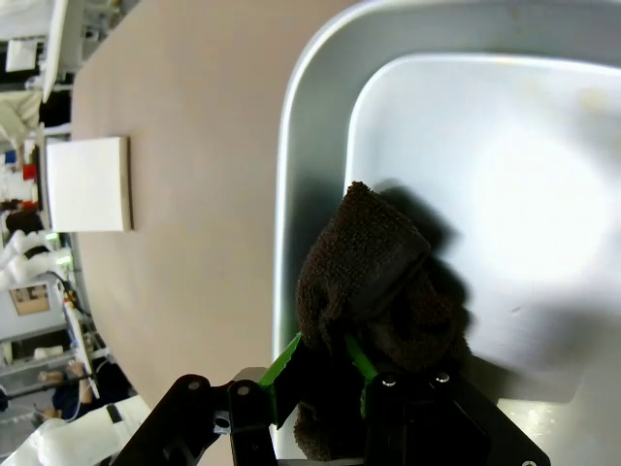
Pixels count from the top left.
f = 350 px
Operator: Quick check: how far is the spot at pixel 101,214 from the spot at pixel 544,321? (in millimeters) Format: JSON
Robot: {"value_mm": 422}
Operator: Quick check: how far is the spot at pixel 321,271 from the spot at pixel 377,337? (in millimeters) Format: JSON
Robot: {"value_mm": 31}
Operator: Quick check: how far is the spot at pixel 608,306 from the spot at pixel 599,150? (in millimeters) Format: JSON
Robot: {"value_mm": 50}
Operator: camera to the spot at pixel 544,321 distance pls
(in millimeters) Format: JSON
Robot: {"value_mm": 102}
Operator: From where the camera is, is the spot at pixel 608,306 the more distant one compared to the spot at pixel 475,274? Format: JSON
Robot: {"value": false}
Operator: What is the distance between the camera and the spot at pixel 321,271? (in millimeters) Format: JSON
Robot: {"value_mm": 126}
